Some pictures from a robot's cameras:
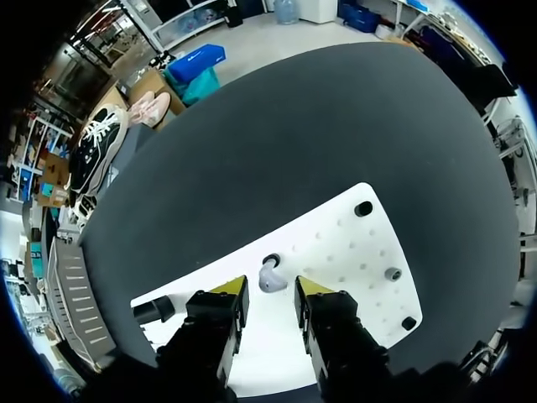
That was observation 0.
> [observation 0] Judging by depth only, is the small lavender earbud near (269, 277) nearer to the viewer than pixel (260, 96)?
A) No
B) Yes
B)
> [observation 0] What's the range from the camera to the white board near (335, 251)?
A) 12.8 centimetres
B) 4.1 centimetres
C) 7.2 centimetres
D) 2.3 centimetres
A)
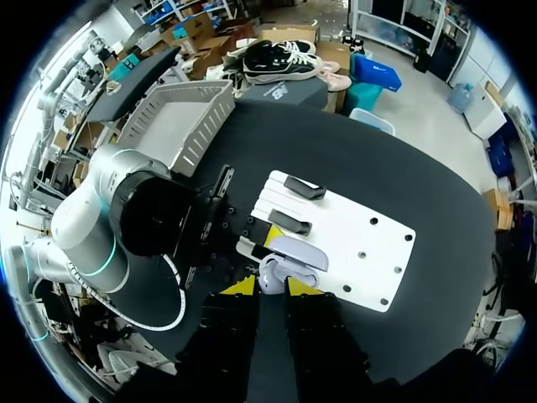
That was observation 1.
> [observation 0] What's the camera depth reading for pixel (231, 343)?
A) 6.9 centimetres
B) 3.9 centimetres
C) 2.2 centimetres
A)
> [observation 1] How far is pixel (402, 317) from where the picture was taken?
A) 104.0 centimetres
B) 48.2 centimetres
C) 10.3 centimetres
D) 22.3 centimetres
D)
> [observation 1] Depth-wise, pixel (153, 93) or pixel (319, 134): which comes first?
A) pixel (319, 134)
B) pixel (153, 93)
A)
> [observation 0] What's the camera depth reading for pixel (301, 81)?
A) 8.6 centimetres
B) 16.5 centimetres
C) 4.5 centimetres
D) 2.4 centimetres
B)
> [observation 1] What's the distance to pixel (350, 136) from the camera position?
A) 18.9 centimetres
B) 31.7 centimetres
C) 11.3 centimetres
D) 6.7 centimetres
B)
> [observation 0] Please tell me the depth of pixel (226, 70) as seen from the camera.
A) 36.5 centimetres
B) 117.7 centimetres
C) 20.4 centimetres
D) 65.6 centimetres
B)
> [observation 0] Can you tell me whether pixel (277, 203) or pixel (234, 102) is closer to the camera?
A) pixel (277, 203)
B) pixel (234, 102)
A)
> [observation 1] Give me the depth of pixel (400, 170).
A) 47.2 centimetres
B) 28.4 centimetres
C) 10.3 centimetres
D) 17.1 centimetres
B)
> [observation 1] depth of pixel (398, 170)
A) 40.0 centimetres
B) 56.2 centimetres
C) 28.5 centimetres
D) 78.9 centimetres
C)
